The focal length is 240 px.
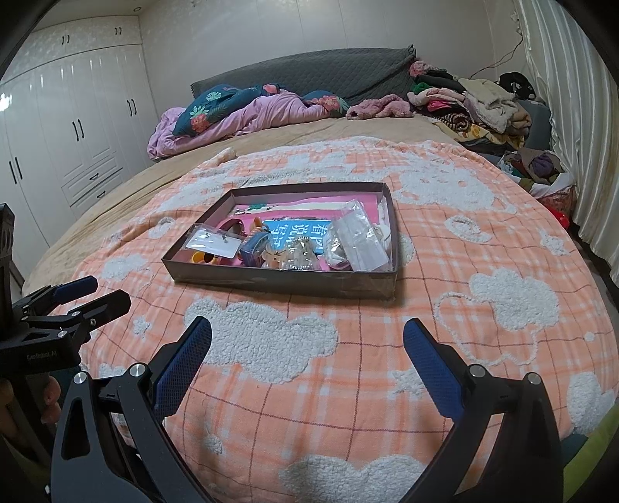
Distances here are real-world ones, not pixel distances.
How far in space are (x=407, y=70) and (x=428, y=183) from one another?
5.936 ft

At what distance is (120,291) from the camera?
0.429 feet

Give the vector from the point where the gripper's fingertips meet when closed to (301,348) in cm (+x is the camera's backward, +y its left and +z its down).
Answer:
(-8.9, 0.7, 5.4)

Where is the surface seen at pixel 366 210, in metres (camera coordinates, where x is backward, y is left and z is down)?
(-0.384, -0.099, -0.073)

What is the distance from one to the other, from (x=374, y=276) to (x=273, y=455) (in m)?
0.19

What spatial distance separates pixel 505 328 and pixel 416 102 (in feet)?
6.03

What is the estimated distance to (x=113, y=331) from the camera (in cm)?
25.1

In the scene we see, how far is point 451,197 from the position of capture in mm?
386

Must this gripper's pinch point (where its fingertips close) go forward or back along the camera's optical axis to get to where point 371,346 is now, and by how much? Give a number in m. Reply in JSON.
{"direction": "forward", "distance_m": 0.075}

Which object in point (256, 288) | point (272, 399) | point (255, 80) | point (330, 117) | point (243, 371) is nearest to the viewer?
point (272, 399)

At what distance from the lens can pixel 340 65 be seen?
1.55m

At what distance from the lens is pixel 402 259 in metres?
0.28

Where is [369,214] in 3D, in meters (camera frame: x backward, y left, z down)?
(-0.375, -0.101, -0.064)

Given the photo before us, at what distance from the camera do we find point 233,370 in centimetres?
20.5

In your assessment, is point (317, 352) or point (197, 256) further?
point (197, 256)

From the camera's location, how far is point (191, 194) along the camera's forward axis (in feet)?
1.95

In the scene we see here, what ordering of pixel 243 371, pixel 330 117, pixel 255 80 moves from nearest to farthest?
1. pixel 243 371
2. pixel 330 117
3. pixel 255 80

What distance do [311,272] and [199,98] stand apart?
1732 mm

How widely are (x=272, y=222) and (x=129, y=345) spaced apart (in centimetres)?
29.4

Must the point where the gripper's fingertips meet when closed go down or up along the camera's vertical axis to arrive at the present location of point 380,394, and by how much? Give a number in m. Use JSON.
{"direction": "down", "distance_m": 0.079}

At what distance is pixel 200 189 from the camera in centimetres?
61.0

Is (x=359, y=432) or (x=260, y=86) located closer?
(x=359, y=432)

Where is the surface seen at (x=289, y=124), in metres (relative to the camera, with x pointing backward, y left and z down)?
(-1.403, 0.115, -0.863)

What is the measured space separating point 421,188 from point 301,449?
47.1cm

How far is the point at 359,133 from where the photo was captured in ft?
3.04

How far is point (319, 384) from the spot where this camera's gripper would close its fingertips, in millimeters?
96

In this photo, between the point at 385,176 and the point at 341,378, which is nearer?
the point at 341,378
